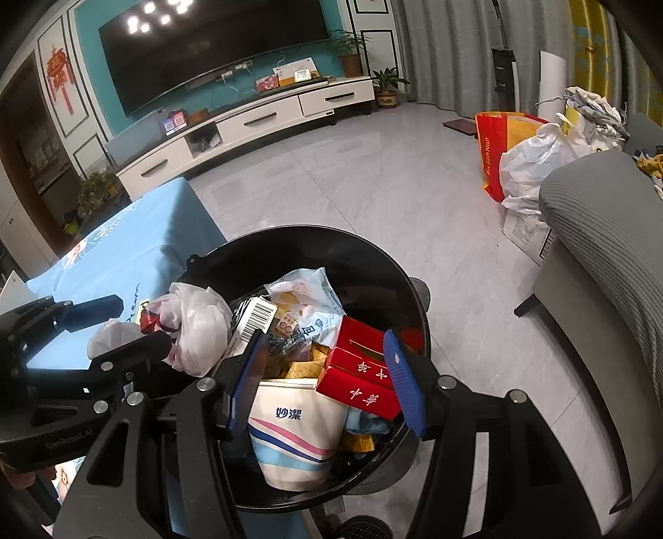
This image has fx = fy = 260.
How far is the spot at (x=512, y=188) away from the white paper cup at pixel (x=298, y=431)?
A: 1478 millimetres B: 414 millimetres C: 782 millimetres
C: 782 millimetres
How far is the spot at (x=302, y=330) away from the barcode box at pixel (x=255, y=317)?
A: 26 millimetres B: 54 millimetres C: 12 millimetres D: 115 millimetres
B: 54 millimetres
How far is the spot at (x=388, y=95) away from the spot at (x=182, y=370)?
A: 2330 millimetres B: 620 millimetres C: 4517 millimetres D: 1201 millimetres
A: 2330 millimetres
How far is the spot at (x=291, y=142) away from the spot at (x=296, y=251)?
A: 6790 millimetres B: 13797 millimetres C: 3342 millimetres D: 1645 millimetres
D: 1645 millimetres
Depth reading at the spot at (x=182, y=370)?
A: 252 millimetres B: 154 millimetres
B: 154 millimetres
